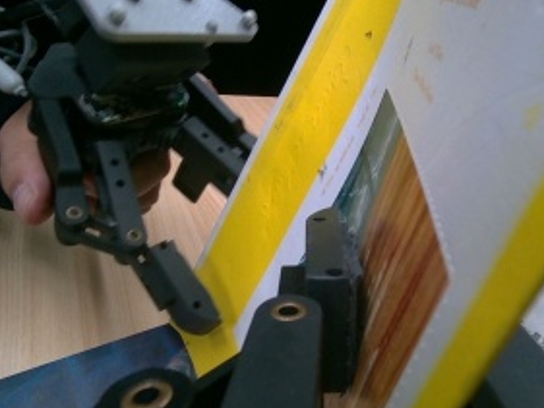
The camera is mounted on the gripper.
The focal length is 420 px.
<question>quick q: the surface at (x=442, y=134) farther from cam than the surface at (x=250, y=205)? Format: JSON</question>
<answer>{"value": false}</answer>
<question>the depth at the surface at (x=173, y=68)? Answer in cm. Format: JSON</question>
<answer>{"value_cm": 18.4}</answer>
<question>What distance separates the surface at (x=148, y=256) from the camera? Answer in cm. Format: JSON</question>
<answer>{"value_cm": 16.8}</answer>
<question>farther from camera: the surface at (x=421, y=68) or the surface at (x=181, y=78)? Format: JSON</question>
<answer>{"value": "surface at (x=181, y=78)"}</answer>
